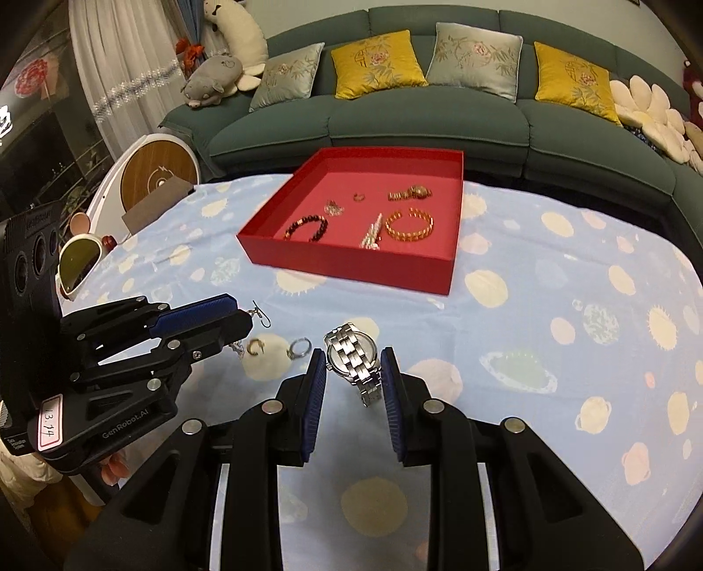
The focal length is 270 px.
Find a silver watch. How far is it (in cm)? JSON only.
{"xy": [352, 358], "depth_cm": 12.0}
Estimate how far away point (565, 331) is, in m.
0.19
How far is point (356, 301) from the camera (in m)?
0.26
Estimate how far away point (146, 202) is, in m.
0.56
